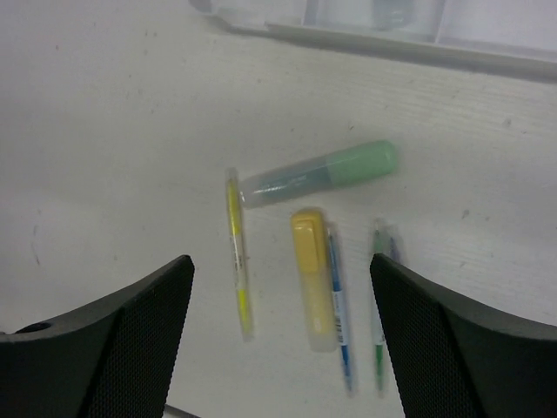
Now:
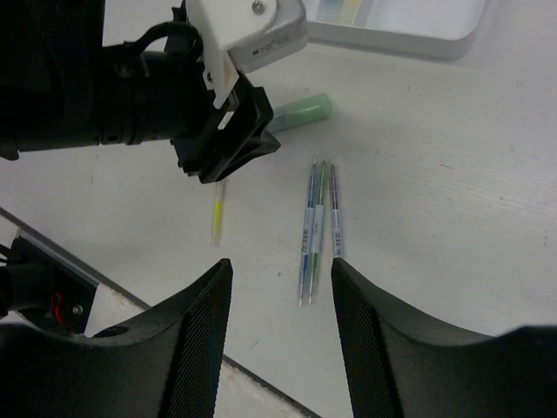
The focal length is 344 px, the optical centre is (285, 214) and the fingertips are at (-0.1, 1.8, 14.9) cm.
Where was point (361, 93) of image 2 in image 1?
[437, 132]
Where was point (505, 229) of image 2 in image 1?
out of view
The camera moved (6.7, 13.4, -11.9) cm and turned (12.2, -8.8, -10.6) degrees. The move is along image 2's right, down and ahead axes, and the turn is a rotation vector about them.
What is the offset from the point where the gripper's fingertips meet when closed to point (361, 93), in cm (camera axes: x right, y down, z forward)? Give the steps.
In image 1: (437, 132)
Lens distortion: small
Without the rotation = (437, 132) rotated by (-12.2, 8.8, 10.6) degrees = (508, 239)
Shift in x = 508 - 361 = 147 px
Pixels from centre = 508 - 285 = 223 px
Depth = (focal length · move right - pixels from centre · move ahead) / shift = (344 · 6.7 - 223 · (-11.9)) / 147 = (2304.8 - (-2653.7)) / 147 = 4958.5 / 147 = 33.7 cm
Right of the camera = (x - centre x) · depth / focal length = (361 - 285) · 33.7 / 344 = 7.4 cm
Down from the camera = (y - centre y) · depth / focal length = (93 - 214) · 33.7 / 344 = -11.9 cm
From the fingertips = (right, down, depth) - fingertips = (7.4, -11.9, 33.7) - (-0.1, 1.8, 14.9) = (7.5, -13.7, 18.8) cm
Between the fingers? no
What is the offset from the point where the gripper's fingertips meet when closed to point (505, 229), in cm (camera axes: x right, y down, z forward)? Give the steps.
In image 1: out of view, so can't triangulate
Depth by eye ≈ 28.5 cm
Right of the camera ≈ 18.5 cm
Down from the camera ≈ 1.3 cm
From the fingertips = (right, down, depth) - fingertips = (18.5, 1.3, 28.5) - (-0.1, 1.8, 14.9) = (18.6, -0.5, 13.6) cm
Between the fingers? no
